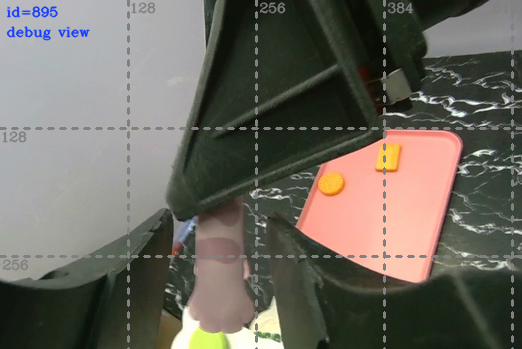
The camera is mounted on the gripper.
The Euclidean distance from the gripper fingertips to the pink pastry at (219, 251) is 25 mm.
